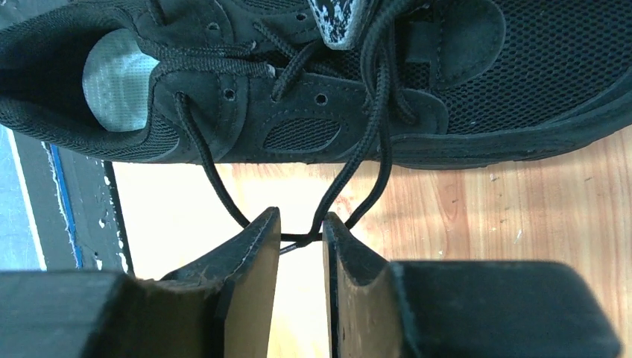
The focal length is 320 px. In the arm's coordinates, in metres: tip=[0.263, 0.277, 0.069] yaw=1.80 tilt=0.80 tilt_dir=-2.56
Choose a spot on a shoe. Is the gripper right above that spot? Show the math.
Shoe: pixel (477, 75)
Spot straight below the gripper: (334, 194)
Error right in the image ≈ 0.069 m
Error up in the image ≈ 0.056 m
Image right, in the arm's axes = (cos(yaw), sin(yaw)) = (cos(1.80), sin(1.80)) = (-0.227, 0.974)
Image up, in the arm's axes = (-sin(yaw), cos(yaw)) = (-0.974, -0.227)
Move = error right × image right + error up × image up = 0.069 × (-0.227, 0.974) + 0.056 × (-0.974, -0.227) = (-0.070, 0.054) m
Target = tip + move = (0.263, 0.277) + (-0.070, 0.054) = (0.193, 0.331) m
Distance to move = √((-0.070)² + 0.054²) = 0.088 m
Lined up (within 0.02 m)? 0.088 ≥ 0.02, so no
